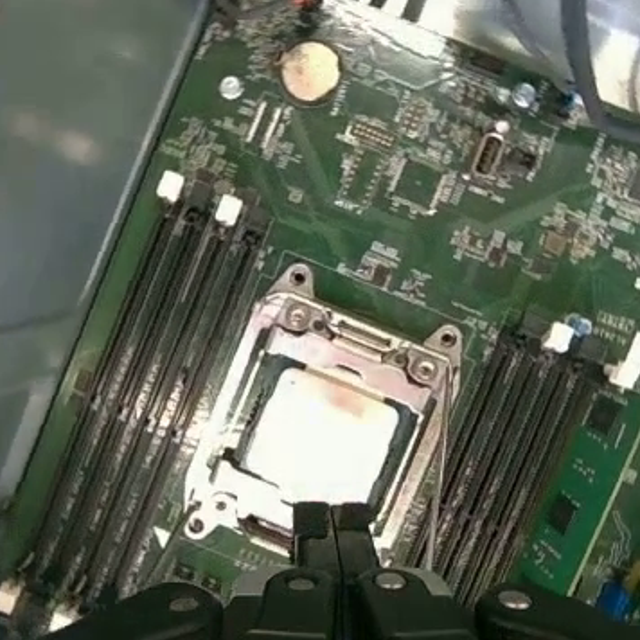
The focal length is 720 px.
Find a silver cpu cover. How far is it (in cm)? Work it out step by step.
Position in the image: (328, 414)
Edges: (219, 390), (427, 470)
Span in pixels = √((427 - 219)² + (470 - 390)²) = 223 px
True span ≈ 7.7 cm
Distance from the camera = focal length × true span / span in pixels = 720 × 7.7 / 223 = 24.9 cm
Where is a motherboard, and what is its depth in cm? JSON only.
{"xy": [392, 288], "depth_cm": 24.7}
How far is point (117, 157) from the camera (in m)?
0.22
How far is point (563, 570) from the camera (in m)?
0.22
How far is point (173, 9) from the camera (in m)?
0.21
